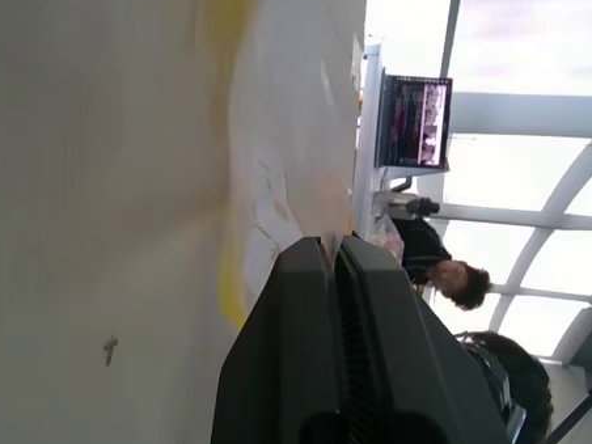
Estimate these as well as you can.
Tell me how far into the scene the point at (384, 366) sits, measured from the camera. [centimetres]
6.3 centimetres
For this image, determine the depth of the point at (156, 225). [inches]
6.9 inches
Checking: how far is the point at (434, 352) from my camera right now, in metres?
0.067 metres
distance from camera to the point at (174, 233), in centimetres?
19.1 centimetres
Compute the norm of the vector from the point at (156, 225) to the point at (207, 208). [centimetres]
4.4 centimetres
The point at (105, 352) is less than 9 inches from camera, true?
Yes
